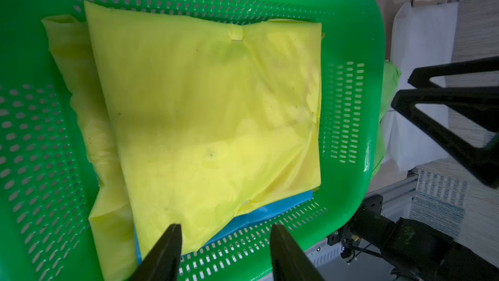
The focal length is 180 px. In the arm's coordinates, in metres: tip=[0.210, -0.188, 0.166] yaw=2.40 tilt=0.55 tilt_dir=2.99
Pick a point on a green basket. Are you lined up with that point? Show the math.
Green basket: pixel (36, 187)
Where the gripper would land: (192, 177)
Error right in the image ≈ -0.107 m
Error up in the image ≈ 0.007 m (measured parallel to the ground, though from here the point appears below the landing spot)
Image right, in the arm's axes = (cos(yaw), sin(yaw)) = (cos(2.40), sin(2.40)) = (-0.737, 0.675)
Image up, in the arm's axes = (-sin(yaw), cos(yaw)) = (-0.675, -0.737)
Move = error right × image right + error up × image up = -0.107 × (-0.737, 0.675) + 0.007 × (-0.675, -0.737) = (0.074, -0.077) m
New position = tip + move = (0.210, -0.188) + (0.074, -0.077) = (0.284, -0.265) m
Length of the move = √(0.074² + (-0.077)²) = 0.107 m
Lined up (within 0.02 m)? 0.107 ≥ 0.02, so no
